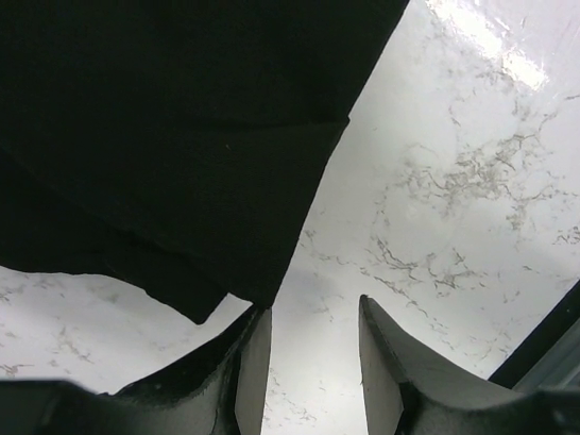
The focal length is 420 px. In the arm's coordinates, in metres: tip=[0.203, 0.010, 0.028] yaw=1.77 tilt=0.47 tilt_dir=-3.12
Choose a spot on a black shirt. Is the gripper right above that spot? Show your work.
Black shirt: pixel (164, 128)
Spot straight below the gripper: (308, 278)
Gap right in the picture: about -0.048 m
Gap up in the picture: about 0.062 m
Picture right, in the arm's axes = (cos(yaw), sin(yaw)) = (cos(1.77), sin(1.77)) = (-0.198, 0.980)
Picture up, in the arm's axes = (-sin(yaw), cos(yaw)) = (-0.980, -0.198)
Move = gap right * picture right + gap up * picture up = -0.048 * (-0.198, 0.980) + 0.062 * (-0.980, -0.198) = (-0.051, -0.059) m
Target = tip + move = (0.203, 0.010) + (-0.051, -0.059) = (0.152, -0.049) m
Distance to move = sqrt((-0.051)^2 + (-0.059)^2) = 0.078 m
Lined up (within 0.02 m)? 0.078 >= 0.02, so no
